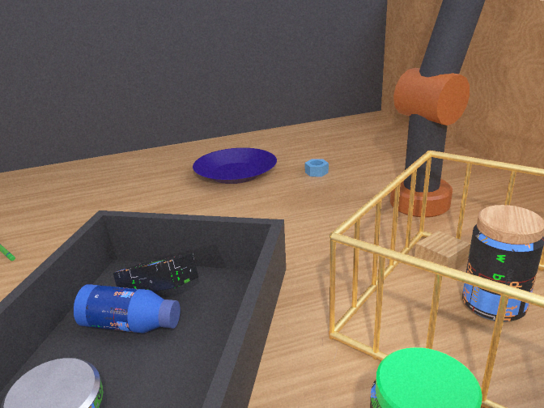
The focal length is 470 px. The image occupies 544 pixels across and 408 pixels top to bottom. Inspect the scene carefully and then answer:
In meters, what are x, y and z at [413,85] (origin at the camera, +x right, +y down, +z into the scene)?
(0.198, -0.167, 0.676)

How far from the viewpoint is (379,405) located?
1.055ft

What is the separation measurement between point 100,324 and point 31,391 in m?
0.109

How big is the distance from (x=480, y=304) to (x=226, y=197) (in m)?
0.453

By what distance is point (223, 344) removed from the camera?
1.645 feet

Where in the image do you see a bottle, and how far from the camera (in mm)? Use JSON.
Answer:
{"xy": [124, 309], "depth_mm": 498}

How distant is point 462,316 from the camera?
1.745 feet

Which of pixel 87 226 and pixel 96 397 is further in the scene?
pixel 87 226

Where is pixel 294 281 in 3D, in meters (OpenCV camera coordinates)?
(0.028, 0.098, 0.602)

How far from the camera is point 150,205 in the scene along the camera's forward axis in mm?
817

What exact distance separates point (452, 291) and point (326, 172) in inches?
15.00

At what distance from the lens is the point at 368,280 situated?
23.52 inches

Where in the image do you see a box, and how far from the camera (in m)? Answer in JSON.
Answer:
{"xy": [159, 274], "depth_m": 0.525}

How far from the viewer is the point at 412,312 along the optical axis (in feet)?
1.777

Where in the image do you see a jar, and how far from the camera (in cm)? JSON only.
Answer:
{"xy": [503, 257], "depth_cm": 48.3}

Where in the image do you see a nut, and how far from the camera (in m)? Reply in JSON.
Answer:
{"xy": [316, 167], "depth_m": 0.883}

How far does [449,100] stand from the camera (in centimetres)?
65.9

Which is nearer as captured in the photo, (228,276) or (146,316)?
(146,316)

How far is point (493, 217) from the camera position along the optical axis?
49.8cm

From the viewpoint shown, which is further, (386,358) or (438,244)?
(438,244)

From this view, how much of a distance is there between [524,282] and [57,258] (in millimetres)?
507
